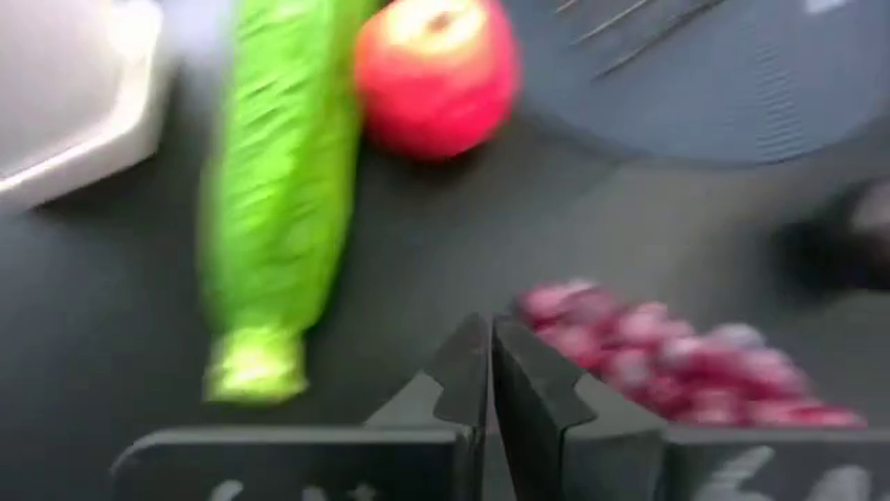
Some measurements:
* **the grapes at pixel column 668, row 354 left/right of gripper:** right
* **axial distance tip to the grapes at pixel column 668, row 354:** 2.5 inches
